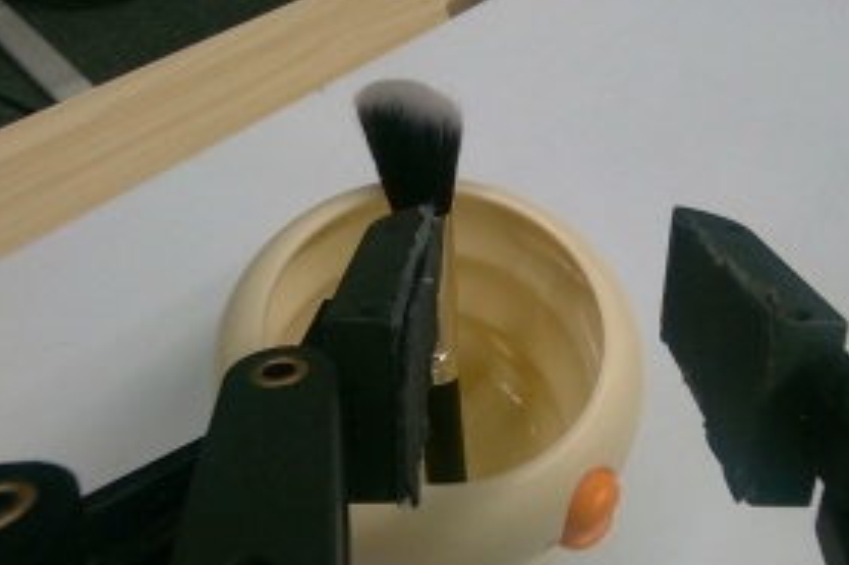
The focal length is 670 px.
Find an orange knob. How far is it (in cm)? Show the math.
Pixel: (597, 499)
Edge pixels: (579, 548), (605, 469)
Apparent span = √((605 − 579)² + (548 − 469)²) = 83 px
Real span ≈ 1.8 cm
Depth = focal length × real span ÷ apparent span = 670 × 1.8 ÷ 83 = 14.5 cm
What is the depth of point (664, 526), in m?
0.229
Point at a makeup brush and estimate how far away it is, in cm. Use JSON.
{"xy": [410, 120], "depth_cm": 15.7}
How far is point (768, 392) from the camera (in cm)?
7.5
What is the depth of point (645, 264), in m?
0.302
